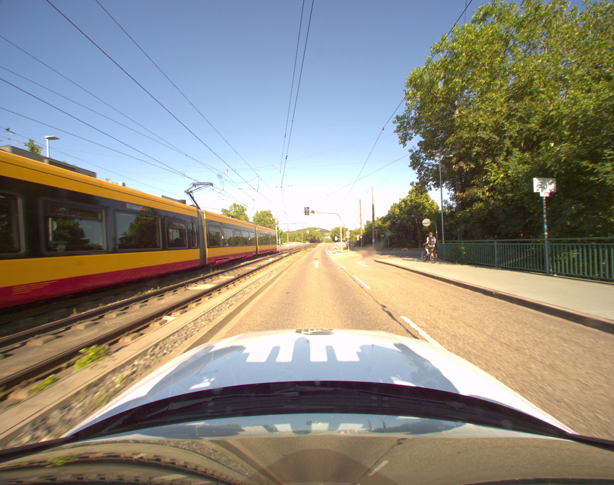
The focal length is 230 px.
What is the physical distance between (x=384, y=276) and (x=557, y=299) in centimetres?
538

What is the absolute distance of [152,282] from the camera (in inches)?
358

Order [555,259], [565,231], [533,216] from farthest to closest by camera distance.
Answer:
[533,216] → [555,259] → [565,231]

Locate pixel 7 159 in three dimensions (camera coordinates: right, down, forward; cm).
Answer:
(-599, -158, 453)

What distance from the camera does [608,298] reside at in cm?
506

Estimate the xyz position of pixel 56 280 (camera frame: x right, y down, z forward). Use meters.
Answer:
(-5.82, 0.89, 5.23)

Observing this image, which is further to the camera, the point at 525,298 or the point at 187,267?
the point at 187,267

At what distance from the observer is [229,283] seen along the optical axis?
27.9 ft

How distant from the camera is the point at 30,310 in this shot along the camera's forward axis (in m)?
5.19

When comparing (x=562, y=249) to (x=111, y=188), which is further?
(x=562, y=249)

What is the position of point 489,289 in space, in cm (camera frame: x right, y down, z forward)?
(497, 134, 642)

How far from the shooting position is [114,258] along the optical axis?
6.75 metres

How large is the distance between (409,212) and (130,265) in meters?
42.1

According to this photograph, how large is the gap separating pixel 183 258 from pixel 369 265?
10.4m

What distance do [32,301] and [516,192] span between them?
18.5 meters

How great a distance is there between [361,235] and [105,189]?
2004 inches

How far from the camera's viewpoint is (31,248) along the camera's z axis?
4883 millimetres

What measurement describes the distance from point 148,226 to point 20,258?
7.48 m

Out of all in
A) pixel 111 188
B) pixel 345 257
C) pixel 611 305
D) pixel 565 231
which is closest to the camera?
pixel 611 305

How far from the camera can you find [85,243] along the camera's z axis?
596 cm

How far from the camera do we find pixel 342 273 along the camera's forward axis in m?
11.3

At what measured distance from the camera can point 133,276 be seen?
7.44 meters

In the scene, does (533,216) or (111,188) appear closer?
(111,188)
